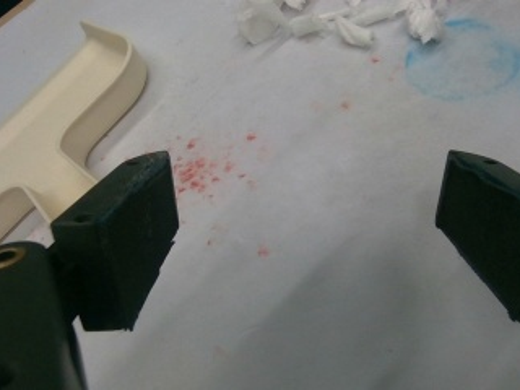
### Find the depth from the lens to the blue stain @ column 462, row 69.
150 millimeters.

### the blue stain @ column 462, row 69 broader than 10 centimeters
No.

